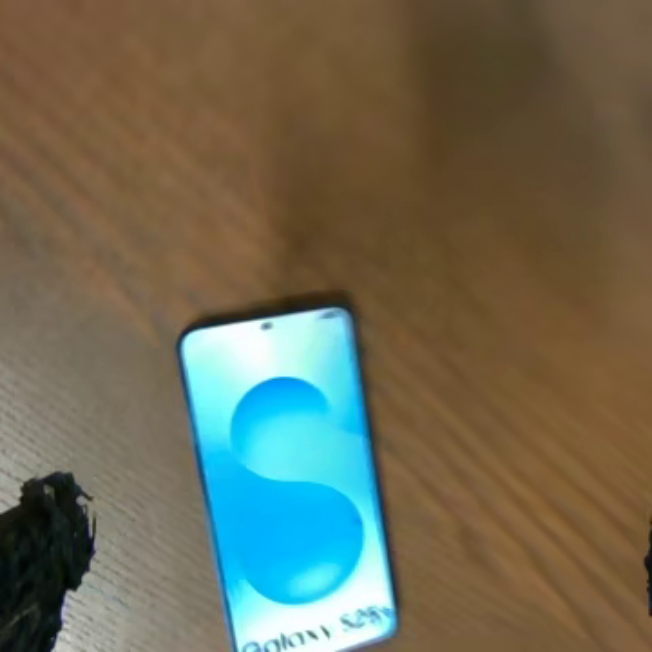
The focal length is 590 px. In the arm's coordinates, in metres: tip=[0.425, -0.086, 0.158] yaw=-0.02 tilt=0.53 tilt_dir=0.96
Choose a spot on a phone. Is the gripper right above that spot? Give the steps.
Phone: pixel (272, 373)
Where the gripper would land: (245, 397)
Offset right in the image ~ 0.011 m
Offset up in the image ~ 0.010 m
Image right, in the arm's axes = (cos(yaw), sin(yaw)) = (cos(-0.02), sin(-0.02)) = (1.000, -0.020)
Image up, in the arm's axes = (-sin(yaw), cos(yaw)) = (0.020, 1.000)
Move = offset right * image right + offset up * image up = 0.011 * (1.000, -0.020) + 0.010 * (0.020, 1.000) = (0.011, 0.010) m
Target = tip + move = (0.425, -0.086) + (0.011, 0.010) = (0.436, -0.076) m
Distance to move = sqrt(0.011**2 + 0.010**2) = 0.015 m
Lined up (within 0.02 m)? 0.015 < 0.02, so yes
